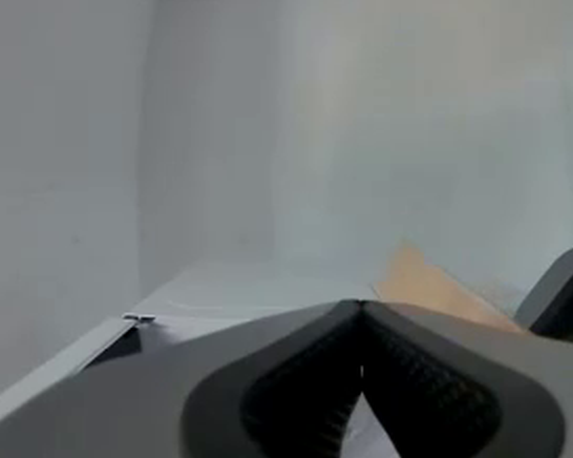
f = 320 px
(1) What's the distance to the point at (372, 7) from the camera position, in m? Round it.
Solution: The point at (372, 7) has a depth from the camera of 1.09 meters.
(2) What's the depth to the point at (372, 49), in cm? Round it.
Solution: The point at (372, 49) sits 112 centimeters from the camera.
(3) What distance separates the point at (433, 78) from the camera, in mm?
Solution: Measured from the camera, the point at (433, 78) is 1132 millimeters away.
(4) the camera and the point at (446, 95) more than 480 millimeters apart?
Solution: yes
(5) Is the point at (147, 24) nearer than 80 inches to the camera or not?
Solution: yes
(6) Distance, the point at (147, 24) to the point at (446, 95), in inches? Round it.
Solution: A string stretched from the point at (147, 24) to the point at (446, 95) would measure 50 inches.
